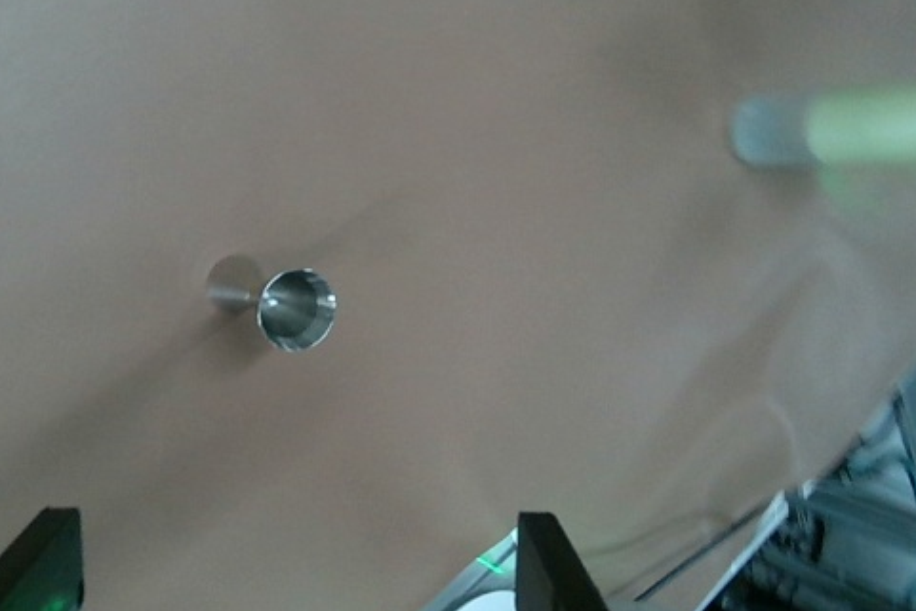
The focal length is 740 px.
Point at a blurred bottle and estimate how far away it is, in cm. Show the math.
Pixel: (856, 130)
Edges: (839, 92), (843, 168)
Apparent size = √((843 - 839)² + (168 - 92)²) = 76 px
Physical size ≈ 7.3 cm
Depth = focal length × physical size / apparent size = 740 × 7.3 / 76 = 71.1 cm
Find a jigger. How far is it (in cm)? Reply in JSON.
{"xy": [284, 305], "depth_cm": 44.0}
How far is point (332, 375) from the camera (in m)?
0.57
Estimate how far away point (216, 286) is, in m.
0.51
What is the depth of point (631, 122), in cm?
68.9
